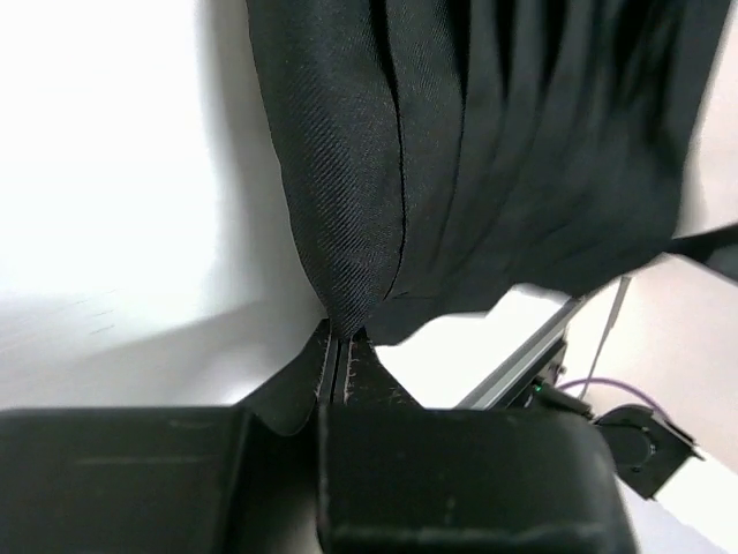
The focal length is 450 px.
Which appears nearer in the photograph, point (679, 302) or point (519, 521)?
point (519, 521)

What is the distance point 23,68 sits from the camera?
0.325 ft

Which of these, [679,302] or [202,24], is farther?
[679,302]

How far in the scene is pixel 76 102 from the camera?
0.355 ft

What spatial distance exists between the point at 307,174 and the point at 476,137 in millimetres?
90

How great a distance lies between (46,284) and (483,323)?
294 millimetres

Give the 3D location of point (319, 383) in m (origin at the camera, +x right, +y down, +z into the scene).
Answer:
(-0.008, 0.021, 0.092)

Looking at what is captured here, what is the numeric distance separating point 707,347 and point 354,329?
0.69m

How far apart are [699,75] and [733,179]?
394 millimetres

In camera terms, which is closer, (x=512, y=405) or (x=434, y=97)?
(x=434, y=97)

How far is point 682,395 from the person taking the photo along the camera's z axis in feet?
2.17

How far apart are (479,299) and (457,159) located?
113mm

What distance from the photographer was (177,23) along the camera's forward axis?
4.66 inches

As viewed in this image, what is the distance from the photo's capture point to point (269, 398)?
0.272 ft

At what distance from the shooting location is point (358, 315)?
0.15 m

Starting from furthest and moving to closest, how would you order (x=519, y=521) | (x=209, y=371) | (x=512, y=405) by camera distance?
(x=512, y=405), (x=209, y=371), (x=519, y=521)

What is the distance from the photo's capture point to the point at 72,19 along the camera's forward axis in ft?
0.34

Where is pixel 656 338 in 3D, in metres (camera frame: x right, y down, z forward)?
(0.438, 0.085, 0.662)

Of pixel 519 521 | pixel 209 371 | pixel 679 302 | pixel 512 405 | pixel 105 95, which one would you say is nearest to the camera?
pixel 519 521

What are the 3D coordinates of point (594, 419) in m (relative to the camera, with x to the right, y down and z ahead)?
(0.231, 0.136, 0.443)

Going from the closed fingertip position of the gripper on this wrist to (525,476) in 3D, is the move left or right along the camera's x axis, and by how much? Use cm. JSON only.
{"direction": "right", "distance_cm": 1.7}

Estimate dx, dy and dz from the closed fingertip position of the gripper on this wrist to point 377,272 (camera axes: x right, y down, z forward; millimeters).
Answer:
(11, -20, 9)

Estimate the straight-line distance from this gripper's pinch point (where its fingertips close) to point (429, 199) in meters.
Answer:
0.07

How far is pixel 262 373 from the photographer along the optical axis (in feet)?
0.62

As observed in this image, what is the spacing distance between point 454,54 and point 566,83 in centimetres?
8.5

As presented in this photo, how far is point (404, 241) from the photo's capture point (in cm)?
17.2

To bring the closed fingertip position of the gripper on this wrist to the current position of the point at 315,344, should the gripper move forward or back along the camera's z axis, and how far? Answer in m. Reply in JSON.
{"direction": "back", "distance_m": 0.031}
